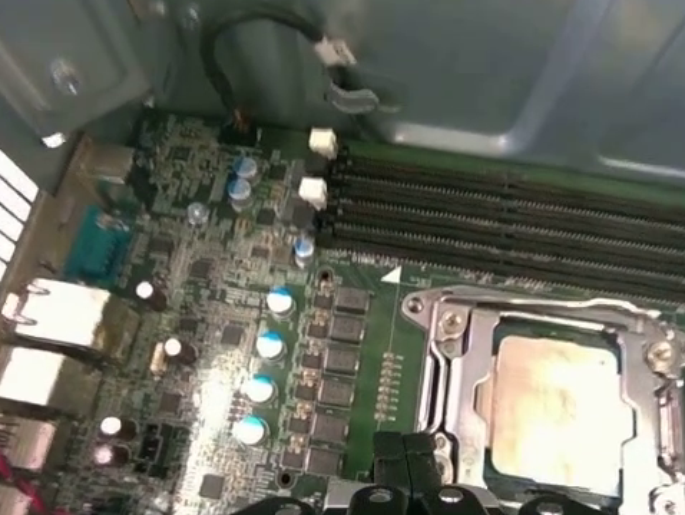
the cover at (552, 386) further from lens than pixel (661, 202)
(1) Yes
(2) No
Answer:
2
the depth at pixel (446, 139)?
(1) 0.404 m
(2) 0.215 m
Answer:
2
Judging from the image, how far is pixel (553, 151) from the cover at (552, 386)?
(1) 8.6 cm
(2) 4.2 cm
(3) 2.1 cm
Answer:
1
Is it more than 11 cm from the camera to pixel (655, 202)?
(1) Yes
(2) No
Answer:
1
